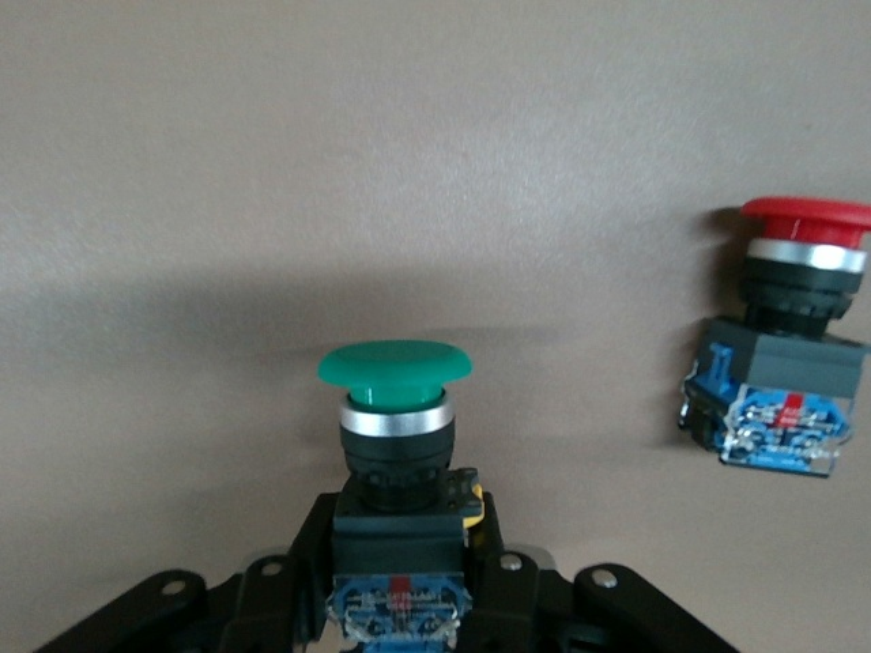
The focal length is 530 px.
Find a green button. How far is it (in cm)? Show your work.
Position in the image: (388, 374)
Endpoints: (319, 376), (464, 376)
Apparent span = 464 - 319 = 145 px
Real span ≈ 3.6 cm
Depth = focal length · real span / apparent span = 530 · 3.6 / 145 = 13.2 cm
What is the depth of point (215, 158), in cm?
15.5
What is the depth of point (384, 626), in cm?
13.0
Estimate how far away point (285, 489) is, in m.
0.17
